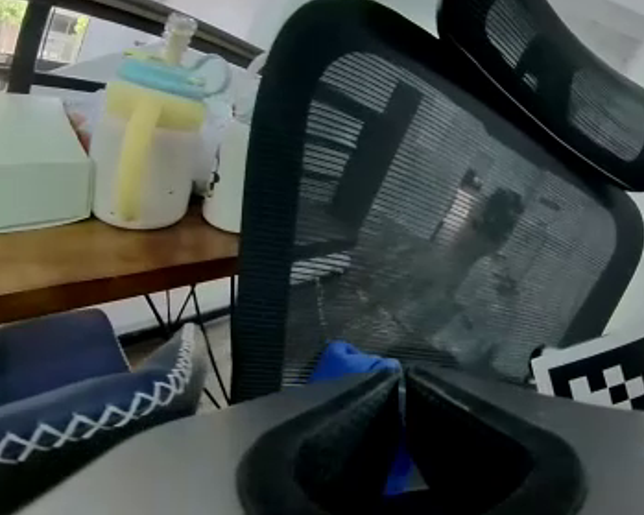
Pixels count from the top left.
* **depth at the spot at pixel <477, 301> (cm):** 26.6
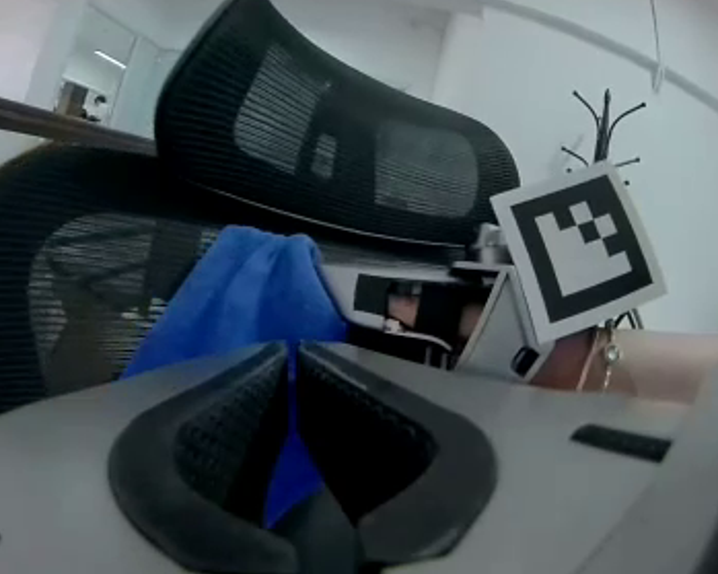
* **depth at the spot at pixel <451, 278> (cm):** 15.1
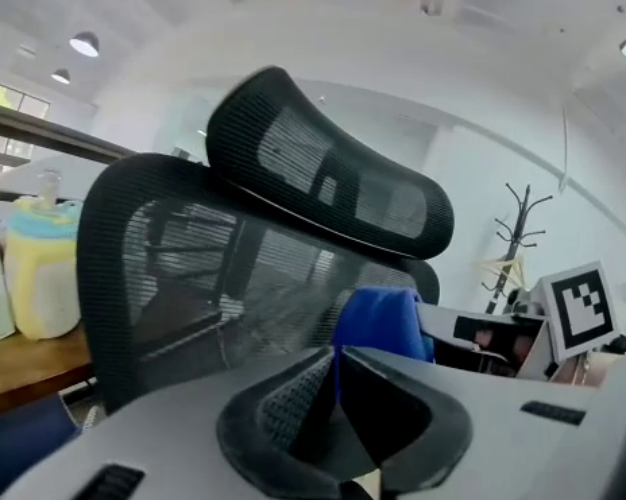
* **depth at the spot at pixel <282, 363> (cm):** 8.4
